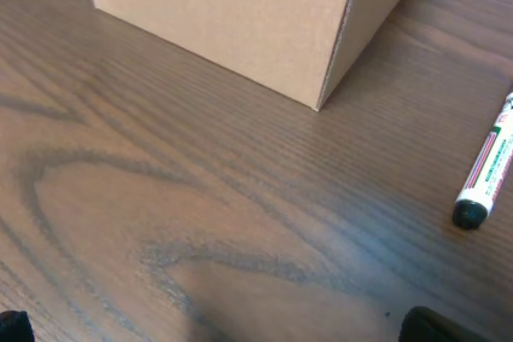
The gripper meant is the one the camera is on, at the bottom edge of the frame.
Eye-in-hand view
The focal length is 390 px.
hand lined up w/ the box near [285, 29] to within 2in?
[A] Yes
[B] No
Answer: [B]
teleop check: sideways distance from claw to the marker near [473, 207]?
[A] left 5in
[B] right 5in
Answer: [B]
